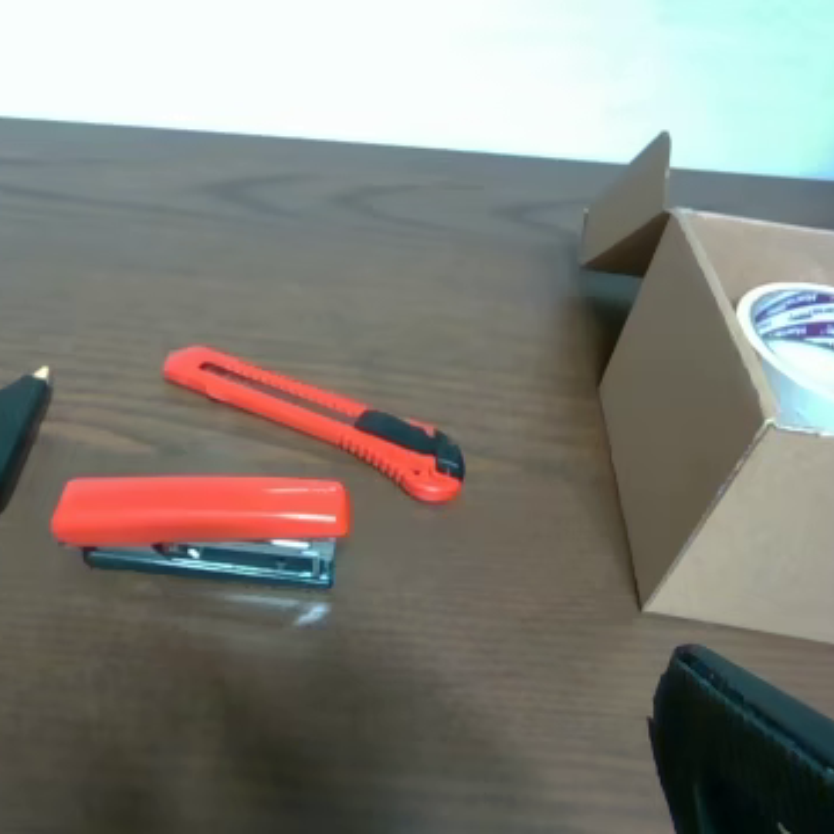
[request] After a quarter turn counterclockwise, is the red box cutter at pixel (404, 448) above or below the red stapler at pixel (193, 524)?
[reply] above
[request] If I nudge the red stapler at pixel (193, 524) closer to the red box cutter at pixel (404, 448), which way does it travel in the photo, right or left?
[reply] right
